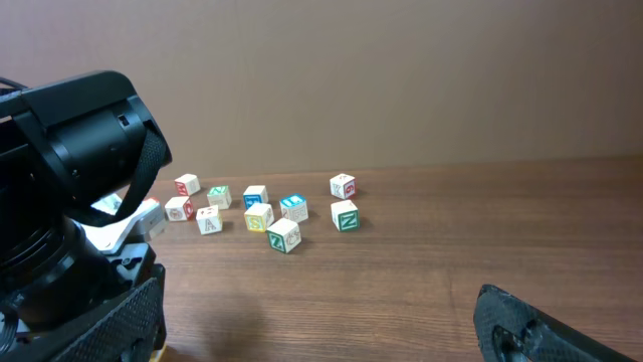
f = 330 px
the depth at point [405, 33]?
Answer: 52.7 cm
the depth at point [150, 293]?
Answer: 8.9 cm
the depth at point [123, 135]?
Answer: 18.4 cm
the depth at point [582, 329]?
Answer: 27.7 cm
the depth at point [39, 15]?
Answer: 58.6 cm
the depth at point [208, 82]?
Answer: 60.4 cm
